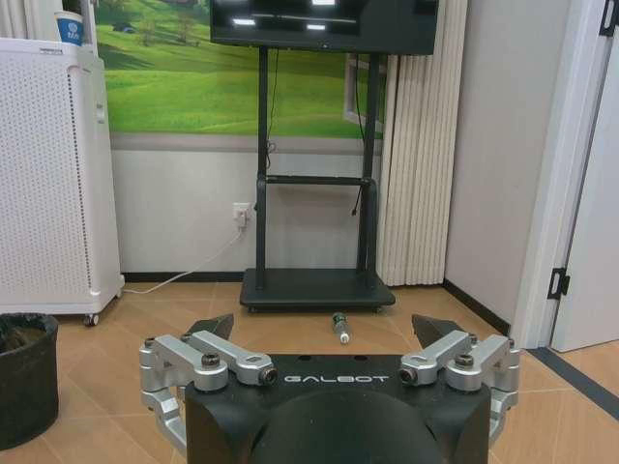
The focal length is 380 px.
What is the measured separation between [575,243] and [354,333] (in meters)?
0.888

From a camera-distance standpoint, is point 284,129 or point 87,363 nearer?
point 87,363

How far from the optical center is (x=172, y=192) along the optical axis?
1.905 meters

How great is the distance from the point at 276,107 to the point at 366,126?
1.482 feet

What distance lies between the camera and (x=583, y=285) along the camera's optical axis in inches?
55.43

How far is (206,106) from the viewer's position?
1825 millimetres

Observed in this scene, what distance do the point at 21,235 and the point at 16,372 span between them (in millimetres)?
722

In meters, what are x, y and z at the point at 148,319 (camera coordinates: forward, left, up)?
(1.597, 0.662, -0.360)

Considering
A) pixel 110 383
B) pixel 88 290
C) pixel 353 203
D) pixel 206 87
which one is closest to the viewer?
pixel 110 383

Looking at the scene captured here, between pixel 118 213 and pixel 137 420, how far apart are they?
116.8 cm

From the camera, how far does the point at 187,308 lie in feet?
5.628

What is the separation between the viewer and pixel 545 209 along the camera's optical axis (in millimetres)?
1338

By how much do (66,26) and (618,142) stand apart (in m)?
1.970

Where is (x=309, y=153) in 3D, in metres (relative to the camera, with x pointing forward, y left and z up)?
(1.943, -0.027, 0.418)

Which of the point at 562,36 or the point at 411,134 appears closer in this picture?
the point at 562,36

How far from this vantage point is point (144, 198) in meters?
1.896

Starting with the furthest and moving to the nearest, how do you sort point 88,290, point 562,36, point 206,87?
point 206,87
point 88,290
point 562,36

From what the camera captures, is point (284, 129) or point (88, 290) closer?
point (88, 290)

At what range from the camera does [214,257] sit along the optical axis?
79.20 inches

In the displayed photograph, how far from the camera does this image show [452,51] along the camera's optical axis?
1770mm

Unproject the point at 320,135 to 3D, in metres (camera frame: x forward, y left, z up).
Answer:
(1.928, -0.081, 0.504)

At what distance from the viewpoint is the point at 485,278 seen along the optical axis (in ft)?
5.599

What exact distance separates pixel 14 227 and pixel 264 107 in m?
1.109
